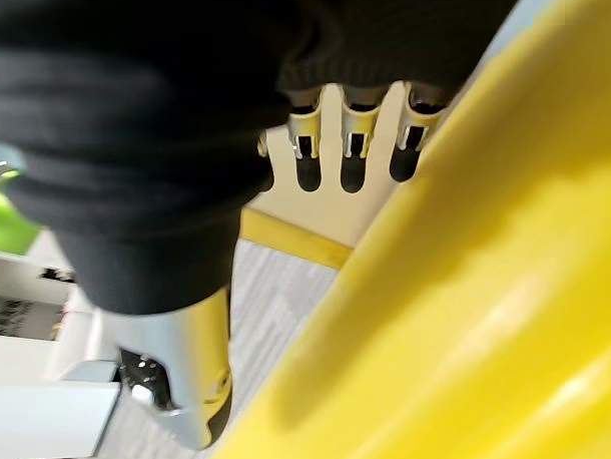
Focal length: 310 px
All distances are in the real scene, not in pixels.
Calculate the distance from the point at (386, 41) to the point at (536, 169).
approx. 5.1in

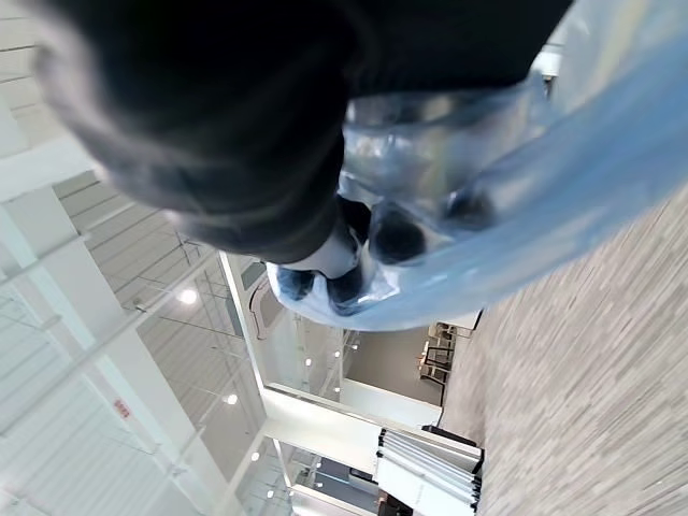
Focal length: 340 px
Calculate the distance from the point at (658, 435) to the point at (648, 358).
approx. 10.3in

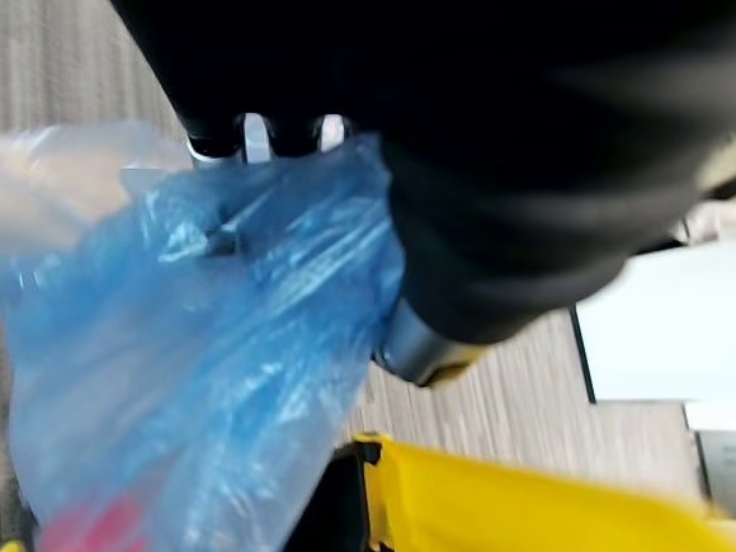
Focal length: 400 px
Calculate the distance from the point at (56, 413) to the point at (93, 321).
approx. 1.2in

